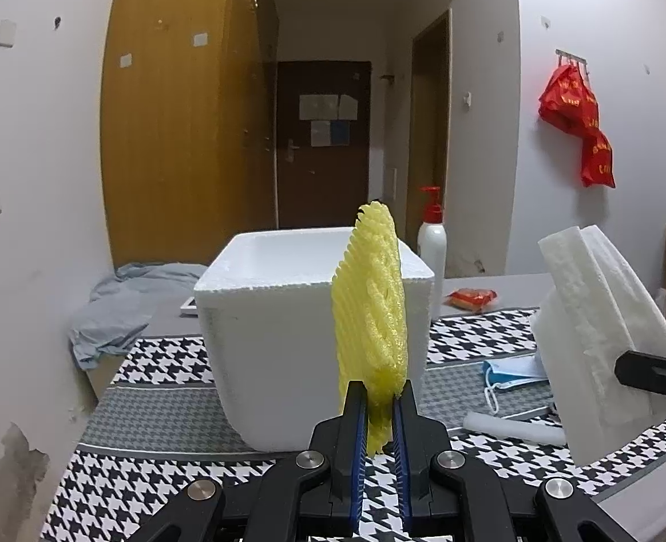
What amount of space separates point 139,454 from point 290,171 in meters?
3.837

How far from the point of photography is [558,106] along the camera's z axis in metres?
1.162

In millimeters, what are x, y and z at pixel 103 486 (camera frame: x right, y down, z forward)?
(-223, 190, 230)

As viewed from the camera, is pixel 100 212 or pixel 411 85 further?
pixel 411 85

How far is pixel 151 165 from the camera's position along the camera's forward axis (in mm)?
1344

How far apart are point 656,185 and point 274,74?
3.653 metres

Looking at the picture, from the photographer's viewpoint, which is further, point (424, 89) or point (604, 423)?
point (424, 89)

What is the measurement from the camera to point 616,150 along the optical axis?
133.7 cm

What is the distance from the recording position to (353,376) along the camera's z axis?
0.117 meters

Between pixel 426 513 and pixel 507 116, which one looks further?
pixel 507 116

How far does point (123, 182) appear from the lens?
1350 mm

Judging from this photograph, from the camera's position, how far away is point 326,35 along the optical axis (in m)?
3.366

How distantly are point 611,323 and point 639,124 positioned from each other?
2106 mm

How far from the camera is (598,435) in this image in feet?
0.467

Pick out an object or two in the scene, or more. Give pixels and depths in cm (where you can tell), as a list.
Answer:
- yellow foam net sleeve (372, 302)
- white styrofoam box (273, 336): 24.7 cm

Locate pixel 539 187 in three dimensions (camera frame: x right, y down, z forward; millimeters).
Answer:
(932, -404, 1391)

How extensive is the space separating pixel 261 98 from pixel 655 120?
9.098ft

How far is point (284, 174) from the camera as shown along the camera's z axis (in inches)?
152.73
